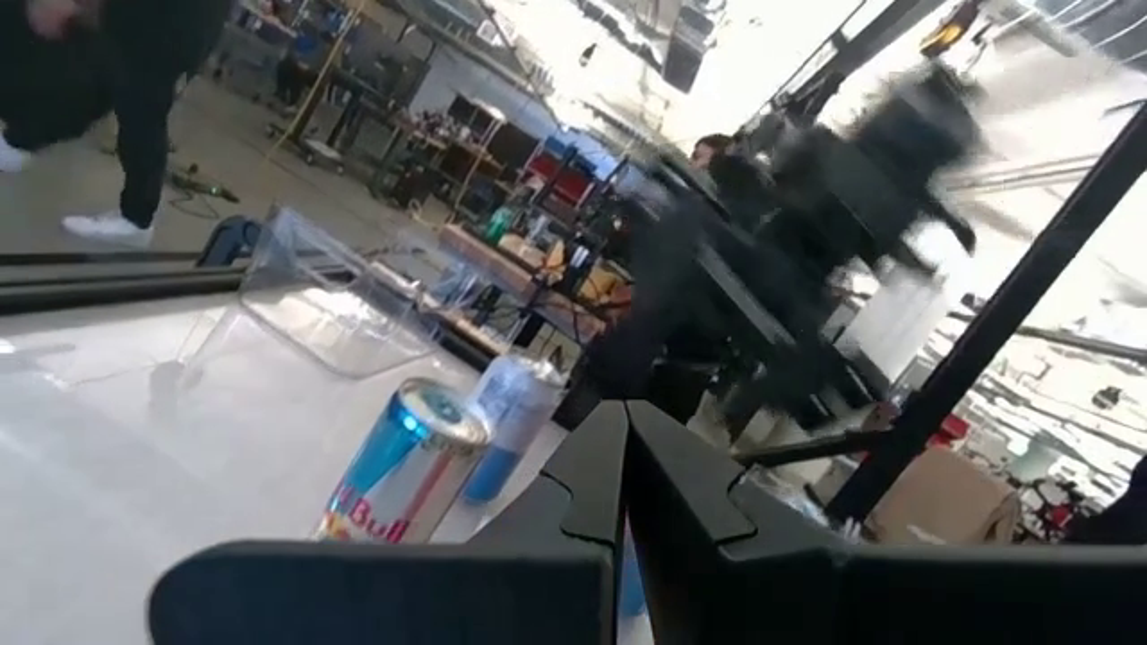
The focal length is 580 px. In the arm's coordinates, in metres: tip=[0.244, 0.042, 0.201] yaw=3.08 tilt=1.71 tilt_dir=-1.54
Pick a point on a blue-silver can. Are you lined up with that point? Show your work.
Blue-silver can: at (427, 439)
Spot straight below the gripper: below the picture
Offset right in the picture ≈ -0.036 m
Offset up in the picture ≈ 0.142 m
Picture right, in the arm's axes = (cos(yaw), sin(yaw)) = (cos(3.08), sin(3.08)) = (-0.998, 0.062)
Picture up, in the arm's axes = (-sin(yaw), cos(yaw)) = (-0.062, -0.998)
Move = offset right · picture right + offset up · picture up = -0.036 · (-0.998, 0.062) + 0.142 · (-0.062, -0.998) = (0.027, -0.144) m
New position = tip + move = (0.244, 0.042) + (0.027, -0.144) = (0.271, -0.102) m
Distance to move = √(0.027² + (-0.144)²) = 0.147 m
Lined up (within 0.02 m)? 0.147 ≥ 0.02, so no
